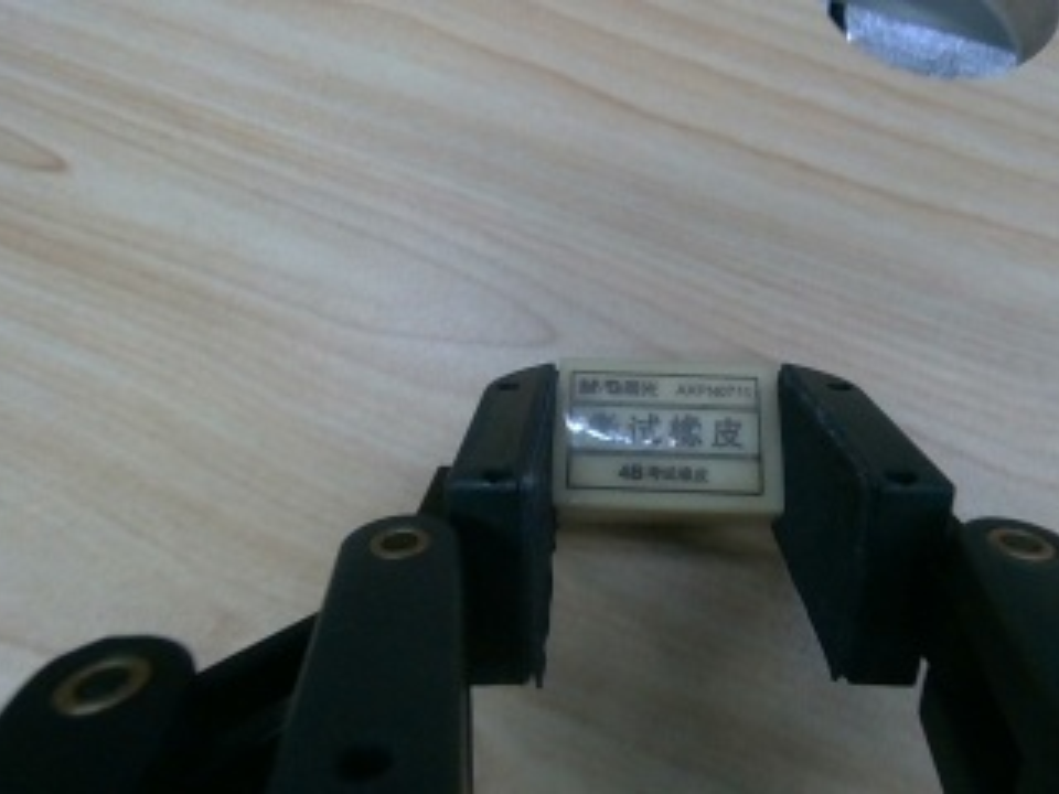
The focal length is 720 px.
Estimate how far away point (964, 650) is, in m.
0.067
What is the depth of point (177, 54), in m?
0.141
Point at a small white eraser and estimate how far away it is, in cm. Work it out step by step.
Position in the image: (666, 435)
Edge pixels: (668, 365), (668, 521)
Span in pixels = 521 − 365 = 156 px
Real span ≈ 2.0 cm
Depth = focal length × real span / span in pixels = 720 × 2.0 / 156 = 9.2 cm
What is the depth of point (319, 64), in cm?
14.0
